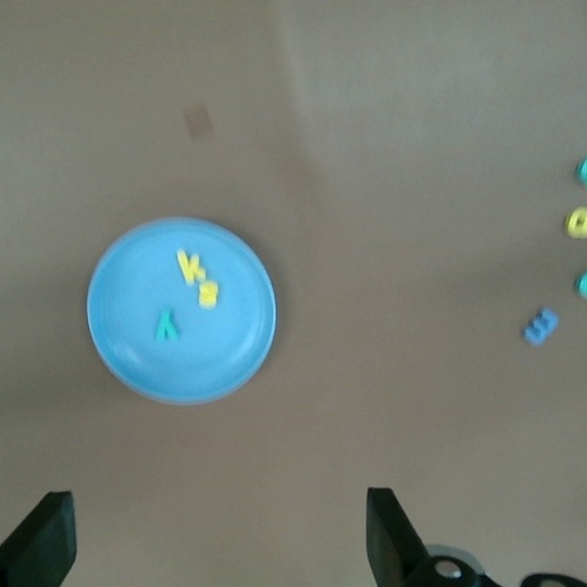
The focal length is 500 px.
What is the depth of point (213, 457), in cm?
59.5
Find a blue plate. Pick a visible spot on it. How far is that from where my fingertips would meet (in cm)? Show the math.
Where the fingertips would meet: pixel (223, 498), depth ≈ 16.4 cm
Blue plate: pixel (183, 343), depth ≈ 54.8 cm
Ahead = object depth - fingertip depth = 54.8 - 16.4 = 38.4 cm
Right of the fingertips ≈ -6.8 cm
Down from the fingertips ≈ -2.7 cm
Straight-line distance = sqrt(ahead^2 + right^2 + down^2) = sqrt(38.4^2 + (-6.8)^2 + (-2.7)^2) = 39.1 cm
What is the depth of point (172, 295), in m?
0.53
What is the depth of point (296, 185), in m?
0.51
